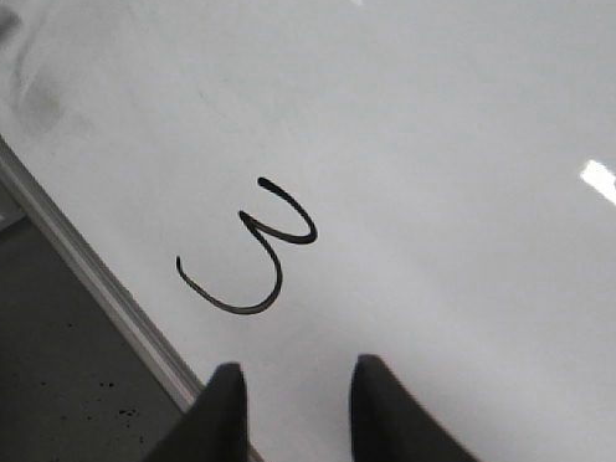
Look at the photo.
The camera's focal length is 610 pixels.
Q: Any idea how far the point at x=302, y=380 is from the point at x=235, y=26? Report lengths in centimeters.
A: 16.1 cm
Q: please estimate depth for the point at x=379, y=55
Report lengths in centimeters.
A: 23.7 cm
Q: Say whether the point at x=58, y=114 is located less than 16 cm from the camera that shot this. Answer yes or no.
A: no
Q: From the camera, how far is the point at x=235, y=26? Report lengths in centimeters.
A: 27.1 cm
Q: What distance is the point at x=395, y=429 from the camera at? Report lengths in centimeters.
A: 8.6 cm
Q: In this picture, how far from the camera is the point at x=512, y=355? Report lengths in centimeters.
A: 22.3 cm
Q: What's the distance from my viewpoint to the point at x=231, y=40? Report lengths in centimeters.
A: 27.3 cm
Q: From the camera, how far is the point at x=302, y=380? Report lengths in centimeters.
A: 27.5 cm
